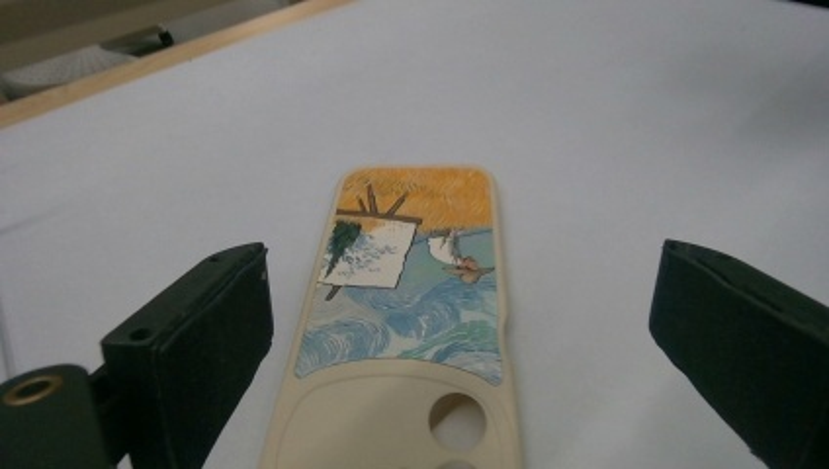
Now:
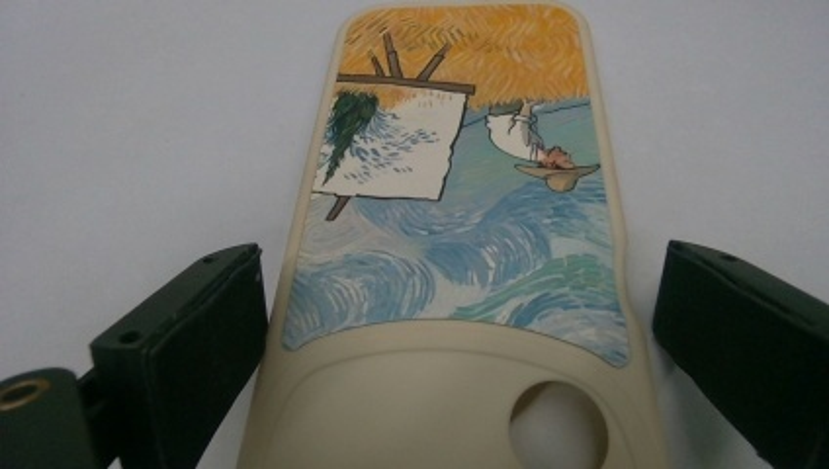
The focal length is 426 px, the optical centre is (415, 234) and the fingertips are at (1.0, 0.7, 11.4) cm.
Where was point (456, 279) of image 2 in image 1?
[402, 334]
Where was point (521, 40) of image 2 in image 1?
[452, 190]
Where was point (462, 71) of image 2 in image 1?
[415, 209]
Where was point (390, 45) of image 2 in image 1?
[370, 192]
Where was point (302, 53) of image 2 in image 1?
[313, 194]
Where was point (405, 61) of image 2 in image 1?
[380, 202]
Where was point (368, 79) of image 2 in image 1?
[355, 213]
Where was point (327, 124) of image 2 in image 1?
[328, 240]
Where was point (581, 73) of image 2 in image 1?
[488, 212]
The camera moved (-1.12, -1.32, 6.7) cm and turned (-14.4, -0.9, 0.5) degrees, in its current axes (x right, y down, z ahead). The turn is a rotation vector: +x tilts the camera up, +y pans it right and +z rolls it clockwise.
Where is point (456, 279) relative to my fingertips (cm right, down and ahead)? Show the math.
Same point in image 1: (402, 334)
Lens distortion: small
Without the rotation = (402, 334) rotated by (14.4, 0.9, -0.5) degrees = (409, 225)
Disparity in y = 225 - 279 = -54 px
Pixels from centre = 225 - 234 = -9 px
Depth = (focal length * move down - pixels from centre * move ahead) / disparity = (426 * (-1.32) - (-9) * 6.7) / (-54) = (-562.32 - (-60.3)) / (-54) = -502.02 / (-54) = 9.3 cm
Right of the camera = (x - centre x) * depth / focal length = (456 - 415) * 9.3 / 426 = 0.9 cm
Down from the camera = (y - centre y) * depth / focal length = (279 - 234) * 9.3 / 426 = 1.0 cm
From the fingertips = (right, down, depth) - fingertips = (0.9, 1.0, 9.3) - (1.0, 0.7, 11.4) = (-0.1, 0.3, -2.1) cm
Between the fingers? yes
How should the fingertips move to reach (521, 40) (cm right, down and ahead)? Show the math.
Same point in image 1: (452, 190)
Lens distortion: small
Without the rotation = (452, 190) rotated by (14.4, 0.9, -0.5) degrees = (460, 76)
Disparity in x = 460 - 521 = -61 px
Pixels from centre = 460 - 415 = 45 px
Depth = (focal length * move right - pixels from centre * move ahead) / disparity = (426 * (-1.12) - 45 * 6.7) / (-61) = (-477.12 - 301.5) / (-61) = -778.62 / (-61) = 12.8 cm
Right of the camera = (x - centre x) * depth / focal length = (521 - 415) * 12.8 / 426 = 3.2 cm
Down from the camera = (y - centre y) * depth / focal length = (40 - 234) * 12.8 / 426 = -5.8 cm
From the fingertips = (right, down, depth) - fingertips = (3.2, -5.8, 12.8) - (1.0, 0.7, 11.4) = (2.2, -6.5, 1.4) cm
Between the fingers? no
